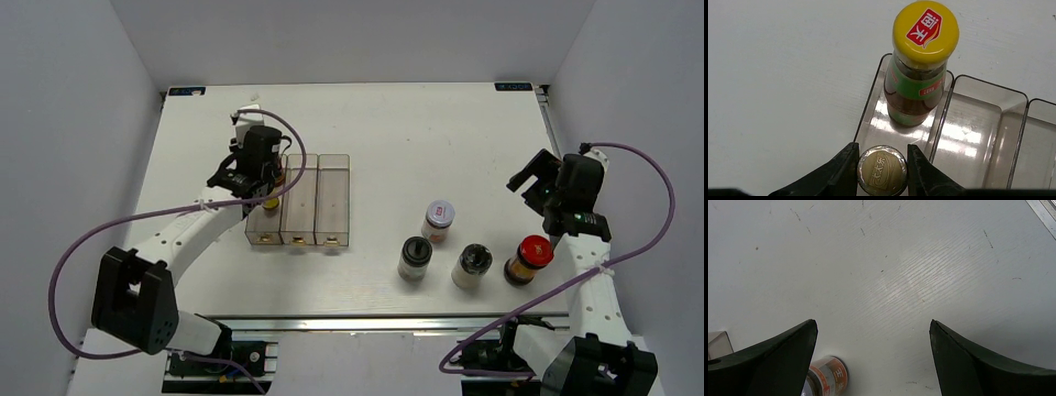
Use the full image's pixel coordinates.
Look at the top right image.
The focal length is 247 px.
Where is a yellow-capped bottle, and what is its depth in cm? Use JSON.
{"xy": [925, 31], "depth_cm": 11.9}
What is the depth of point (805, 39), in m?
0.321
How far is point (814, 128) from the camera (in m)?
0.305
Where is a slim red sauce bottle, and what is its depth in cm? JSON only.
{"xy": [881, 172], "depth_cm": 12.4}
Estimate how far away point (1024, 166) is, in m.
0.298
